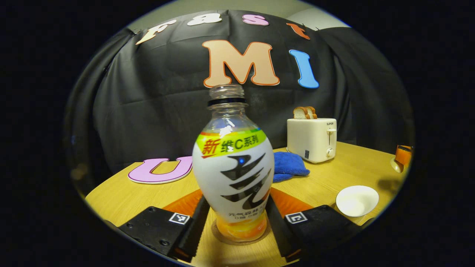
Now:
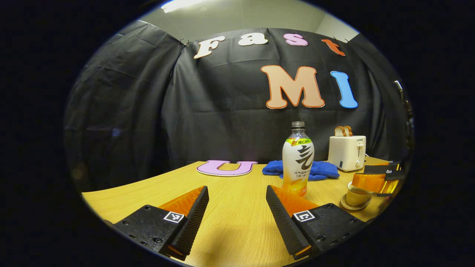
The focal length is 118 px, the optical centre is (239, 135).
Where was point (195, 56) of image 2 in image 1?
[137, 42]
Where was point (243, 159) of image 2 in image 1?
[184, 153]
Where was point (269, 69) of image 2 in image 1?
[213, 44]
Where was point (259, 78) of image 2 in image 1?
[198, 55]
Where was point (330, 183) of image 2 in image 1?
[298, 184]
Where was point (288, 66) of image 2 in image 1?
[238, 42]
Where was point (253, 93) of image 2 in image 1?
[189, 72]
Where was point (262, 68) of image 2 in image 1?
[204, 43]
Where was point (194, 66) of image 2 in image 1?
[133, 53]
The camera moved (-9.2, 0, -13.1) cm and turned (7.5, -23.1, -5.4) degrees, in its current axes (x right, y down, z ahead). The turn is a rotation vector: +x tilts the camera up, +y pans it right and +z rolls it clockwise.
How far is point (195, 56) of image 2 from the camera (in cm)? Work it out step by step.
Match in image 1: (137, 42)
Lens distortion: too large to triangulate
Estimated depth ≈ 83.2 cm
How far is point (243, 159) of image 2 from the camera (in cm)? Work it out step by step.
Match in image 1: (184, 153)
Lens distortion: too large to triangulate
Estimated depth ≈ 77.1 cm
